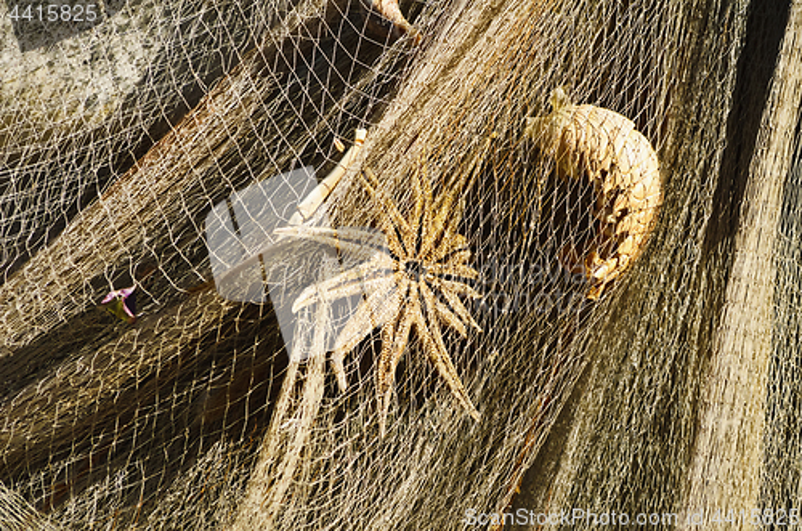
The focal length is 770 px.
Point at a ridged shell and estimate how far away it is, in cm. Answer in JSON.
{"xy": [610, 178], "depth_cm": 59.0}
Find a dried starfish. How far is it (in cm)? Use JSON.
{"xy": [401, 286], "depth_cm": 58.8}
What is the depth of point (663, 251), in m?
0.64
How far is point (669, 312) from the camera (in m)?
0.65
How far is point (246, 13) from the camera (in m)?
0.63
